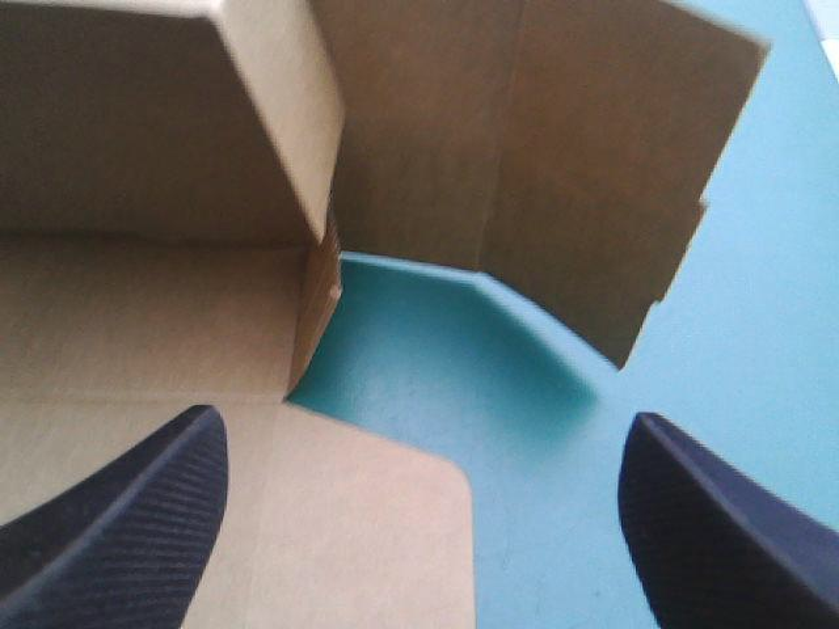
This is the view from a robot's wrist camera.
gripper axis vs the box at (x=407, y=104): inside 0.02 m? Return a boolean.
false
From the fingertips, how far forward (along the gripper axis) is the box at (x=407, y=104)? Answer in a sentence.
Along the gripper's pointing direction, the box at (x=407, y=104) lies ahead of the fingertips by 7.9 in.
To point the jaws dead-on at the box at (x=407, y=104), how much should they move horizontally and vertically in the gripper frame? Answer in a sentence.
Aligning the claw with the box at (x=407, y=104) in the end effector's frame takes 0.3 in left and 1.8 in up.
